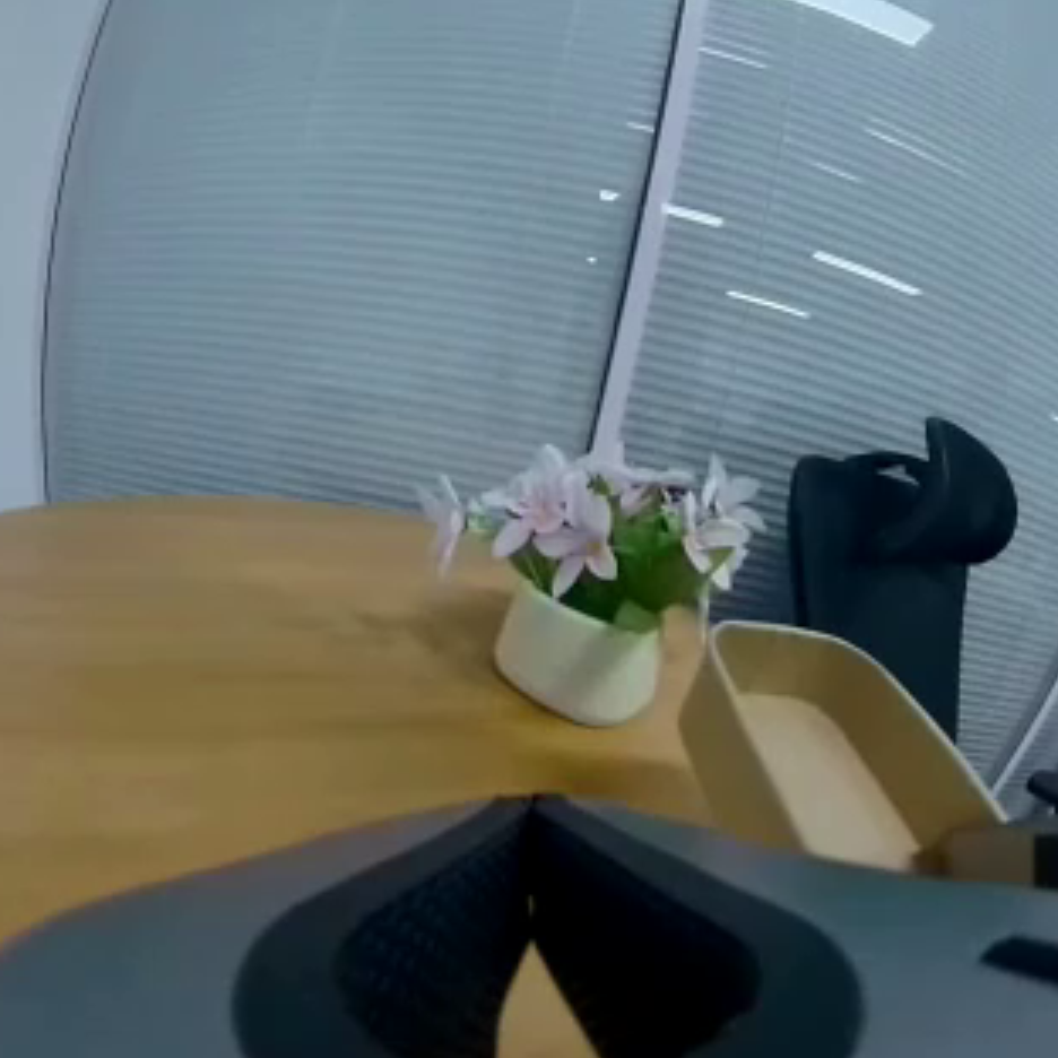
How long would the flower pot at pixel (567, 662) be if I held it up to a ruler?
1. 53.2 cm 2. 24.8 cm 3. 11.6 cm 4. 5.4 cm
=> 3. 11.6 cm
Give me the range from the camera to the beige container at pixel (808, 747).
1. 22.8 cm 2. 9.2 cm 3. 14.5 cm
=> 1. 22.8 cm
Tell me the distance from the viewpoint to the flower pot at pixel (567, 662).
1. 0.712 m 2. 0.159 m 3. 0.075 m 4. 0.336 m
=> 4. 0.336 m
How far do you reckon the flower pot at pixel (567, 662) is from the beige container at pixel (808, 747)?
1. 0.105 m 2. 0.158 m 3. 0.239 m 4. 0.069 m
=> 2. 0.158 m
